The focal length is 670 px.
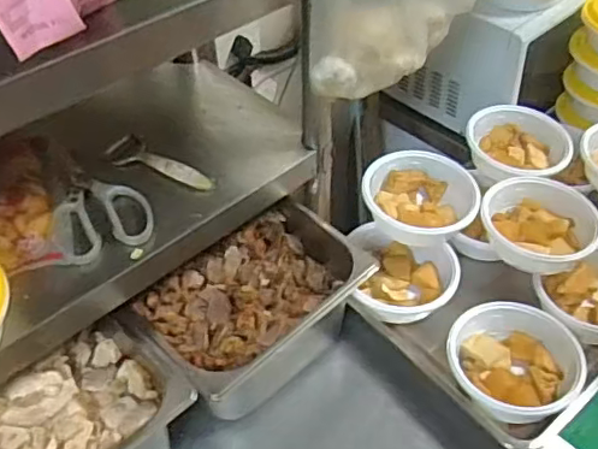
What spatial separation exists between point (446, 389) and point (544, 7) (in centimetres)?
67.0

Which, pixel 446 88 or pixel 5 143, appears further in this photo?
pixel 446 88

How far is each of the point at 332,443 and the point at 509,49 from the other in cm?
67.5

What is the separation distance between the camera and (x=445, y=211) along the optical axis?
3.286ft

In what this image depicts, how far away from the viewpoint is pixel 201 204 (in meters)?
0.78

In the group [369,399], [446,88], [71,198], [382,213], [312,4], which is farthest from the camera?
[446,88]

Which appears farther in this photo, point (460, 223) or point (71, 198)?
point (460, 223)

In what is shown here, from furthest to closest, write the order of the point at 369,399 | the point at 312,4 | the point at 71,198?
the point at 369,399
the point at 71,198
the point at 312,4

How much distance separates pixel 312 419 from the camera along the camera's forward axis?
0.89 m

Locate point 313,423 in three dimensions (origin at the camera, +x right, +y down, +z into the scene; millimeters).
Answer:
(21, 256, 883)

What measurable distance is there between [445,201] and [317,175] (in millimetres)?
255

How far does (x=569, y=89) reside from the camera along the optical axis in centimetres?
120.7

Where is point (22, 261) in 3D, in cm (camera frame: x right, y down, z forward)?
(-27.0, 3.6, 69.8)

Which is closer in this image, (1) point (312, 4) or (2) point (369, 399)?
(1) point (312, 4)

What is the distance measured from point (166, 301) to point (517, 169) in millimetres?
585

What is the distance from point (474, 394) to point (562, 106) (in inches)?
25.89

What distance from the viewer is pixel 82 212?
762mm

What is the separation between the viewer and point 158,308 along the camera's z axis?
81.5cm

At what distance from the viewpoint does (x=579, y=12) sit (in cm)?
115.8

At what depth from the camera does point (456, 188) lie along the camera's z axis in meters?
1.02

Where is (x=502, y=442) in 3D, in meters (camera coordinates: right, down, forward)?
(0.241, 0.257, 0.786)

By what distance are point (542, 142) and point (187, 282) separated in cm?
64.7

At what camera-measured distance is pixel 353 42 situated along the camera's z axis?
74.5 centimetres
